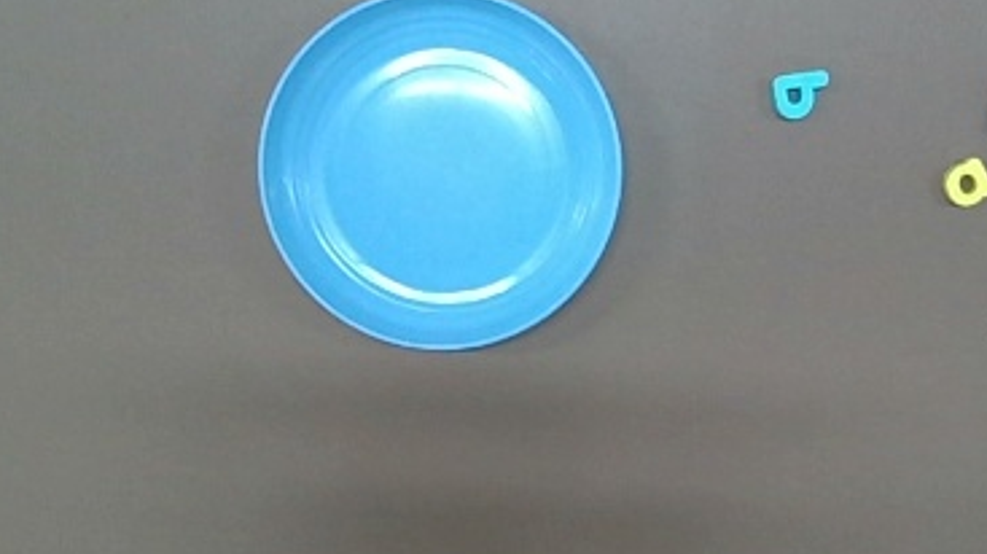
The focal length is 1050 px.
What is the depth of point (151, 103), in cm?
58.4
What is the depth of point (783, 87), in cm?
58.9
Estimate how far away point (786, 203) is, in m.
0.601
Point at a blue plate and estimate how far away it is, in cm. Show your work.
Position in the image: (442, 170)
Endpoints: (312, 40), (569, 297)
Size in the image = √((569 − 312)² + (297 − 40)²) = 363 px
Physical size ≈ 19.8 cm
Distance = focal length × physical size ÷ size in the image = 1050 × 19.8 ÷ 363 = 57.3 cm
